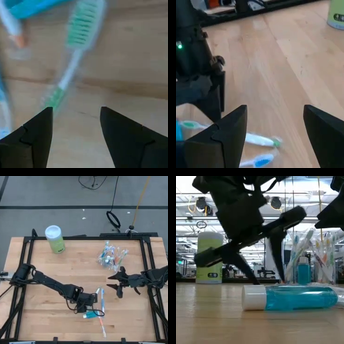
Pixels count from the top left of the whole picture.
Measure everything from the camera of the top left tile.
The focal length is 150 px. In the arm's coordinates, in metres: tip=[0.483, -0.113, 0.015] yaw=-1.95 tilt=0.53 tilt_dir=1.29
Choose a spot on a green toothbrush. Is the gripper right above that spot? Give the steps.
Green toothbrush: pixel (72, 60)
Going straight down, the gripper lands at: (84, 102)
Error right in the picture ≈ -0.012 m
Error up in the picture ≈ 0.033 m
Picture right, in the arm's axes = (cos(yaw), sin(yaw)) = (cos(-1.95), sin(-1.95)) = (-0.370, -0.929)
Picture up, in the arm's axes = (-sin(yaw), cos(yaw)) = (0.929, -0.370)
Move = error right × picture right + error up × picture up = -0.012 × (-0.370, -0.929) + 0.033 × (0.929, -0.370) = (0.035, -0.001) m
New position = tip + move = (0.483, -0.113) + (0.035, -0.001) = (0.518, -0.114) m
Length of the move = √(0.035² + (-0.001)²) = 0.035 m
Lined up (within 0.02 m)? 0.035 ≥ 0.02, so no
